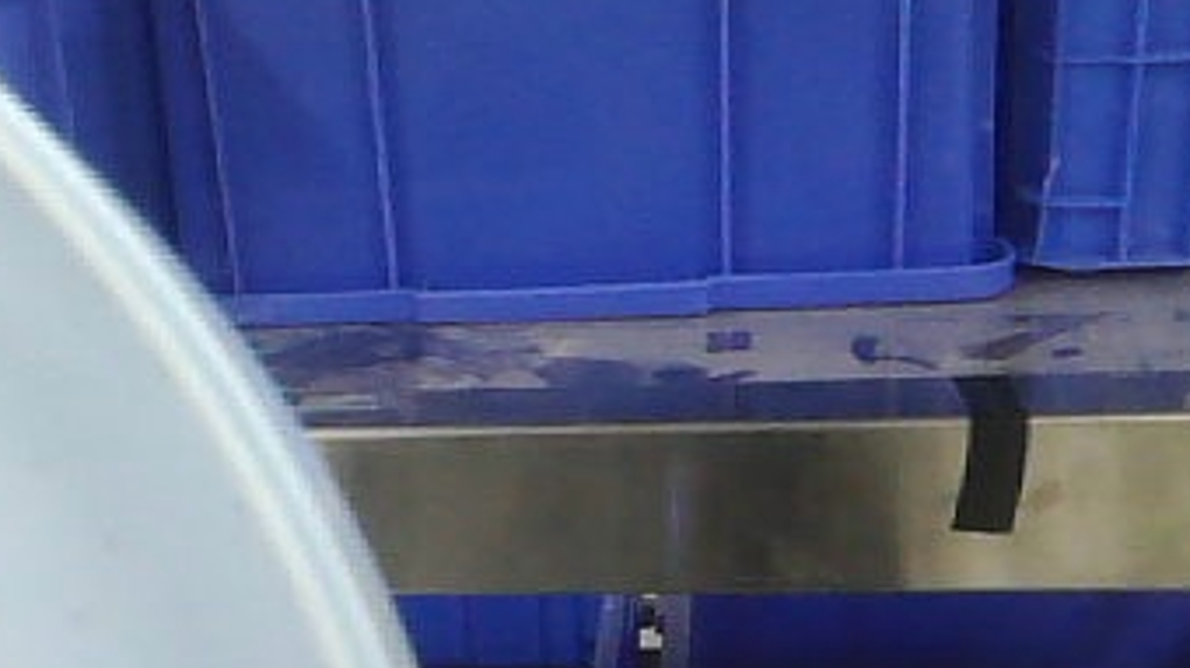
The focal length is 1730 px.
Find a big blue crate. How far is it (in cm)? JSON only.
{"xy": [670, 82], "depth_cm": 67.1}
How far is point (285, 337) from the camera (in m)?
0.702
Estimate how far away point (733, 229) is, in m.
0.688
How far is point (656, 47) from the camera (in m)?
0.667
